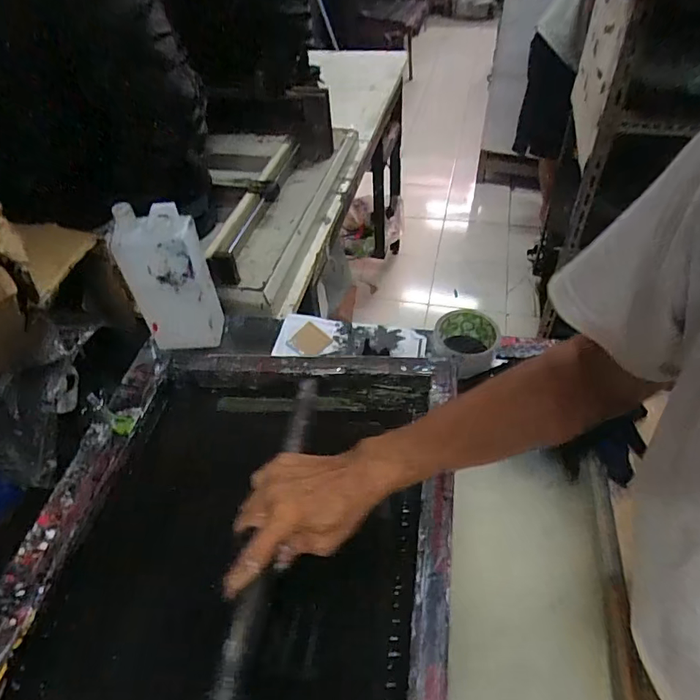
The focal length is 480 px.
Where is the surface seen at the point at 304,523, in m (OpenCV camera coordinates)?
(-0.036, 0.139, 0.388)

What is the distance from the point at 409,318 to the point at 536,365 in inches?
62.62

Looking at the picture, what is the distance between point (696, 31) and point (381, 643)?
1.251 m

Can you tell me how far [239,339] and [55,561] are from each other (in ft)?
1.202

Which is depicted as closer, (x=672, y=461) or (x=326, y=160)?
(x=672, y=461)

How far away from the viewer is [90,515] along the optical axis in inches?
20.37

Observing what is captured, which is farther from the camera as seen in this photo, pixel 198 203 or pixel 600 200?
pixel 600 200

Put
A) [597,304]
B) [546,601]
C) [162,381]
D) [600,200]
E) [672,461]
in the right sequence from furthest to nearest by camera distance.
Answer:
[600,200] → [162,381] → [546,601] → [597,304] → [672,461]

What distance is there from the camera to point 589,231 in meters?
1.250

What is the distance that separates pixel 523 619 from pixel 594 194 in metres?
1.007

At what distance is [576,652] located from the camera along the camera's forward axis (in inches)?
19.04

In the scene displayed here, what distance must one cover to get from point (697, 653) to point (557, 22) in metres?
1.740

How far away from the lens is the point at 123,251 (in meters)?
0.584

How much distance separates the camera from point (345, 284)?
1.761m

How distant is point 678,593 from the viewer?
29.1 cm

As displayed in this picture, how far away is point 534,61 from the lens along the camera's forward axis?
159.8 cm

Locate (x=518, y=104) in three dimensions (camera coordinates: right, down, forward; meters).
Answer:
(0.721, -1.049, 2.069)

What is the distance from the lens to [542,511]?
0.556m

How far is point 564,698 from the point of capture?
460 millimetres

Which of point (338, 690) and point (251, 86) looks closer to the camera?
point (338, 690)

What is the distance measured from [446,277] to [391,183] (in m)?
0.549

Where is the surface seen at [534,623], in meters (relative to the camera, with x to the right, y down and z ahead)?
(0.192, 0.284, 0.504)

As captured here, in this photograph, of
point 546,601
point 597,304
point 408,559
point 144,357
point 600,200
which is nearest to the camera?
point 597,304
